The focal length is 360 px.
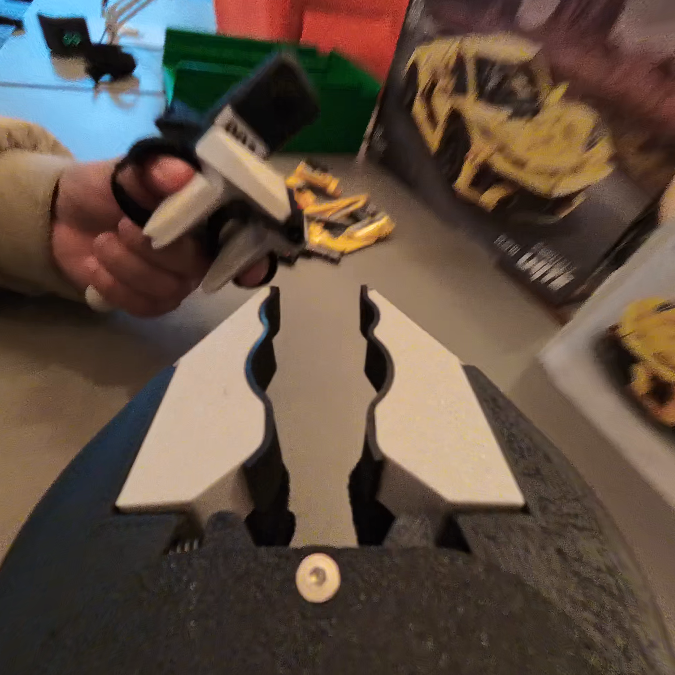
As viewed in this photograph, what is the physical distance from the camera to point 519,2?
1.153 ft

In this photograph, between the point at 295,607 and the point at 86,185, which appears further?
the point at 86,185

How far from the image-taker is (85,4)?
999 millimetres

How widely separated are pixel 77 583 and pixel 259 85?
0.867ft

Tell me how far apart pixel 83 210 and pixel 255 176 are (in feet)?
0.451

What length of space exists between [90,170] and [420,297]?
286 mm

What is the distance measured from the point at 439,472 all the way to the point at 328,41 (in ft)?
2.599

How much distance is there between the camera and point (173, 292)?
212 mm

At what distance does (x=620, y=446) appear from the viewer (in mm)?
284

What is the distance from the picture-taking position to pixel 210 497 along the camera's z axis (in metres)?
0.064

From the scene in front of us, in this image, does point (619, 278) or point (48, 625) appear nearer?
point (48, 625)

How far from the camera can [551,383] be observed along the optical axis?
321 mm

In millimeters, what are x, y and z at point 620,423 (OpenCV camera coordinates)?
(214, 64, 282)

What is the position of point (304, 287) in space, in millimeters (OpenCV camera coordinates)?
(-31, -48, 344)

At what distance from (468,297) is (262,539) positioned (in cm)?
29.9

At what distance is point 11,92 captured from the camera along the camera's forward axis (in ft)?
1.687

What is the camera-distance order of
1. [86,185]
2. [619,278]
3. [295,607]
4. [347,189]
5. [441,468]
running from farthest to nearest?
1. [347,189]
2. [619,278]
3. [86,185]
4. [441,468]
5. [295,607]

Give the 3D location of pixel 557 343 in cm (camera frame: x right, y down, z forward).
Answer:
(19.0, 0.5, 32.0)

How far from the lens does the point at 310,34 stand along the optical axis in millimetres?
613

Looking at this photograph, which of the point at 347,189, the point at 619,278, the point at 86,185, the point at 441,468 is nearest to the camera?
the point at 441,468

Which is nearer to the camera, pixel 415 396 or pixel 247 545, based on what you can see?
pixel 247 545

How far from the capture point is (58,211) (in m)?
0.213

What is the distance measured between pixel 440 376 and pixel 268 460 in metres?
0.046
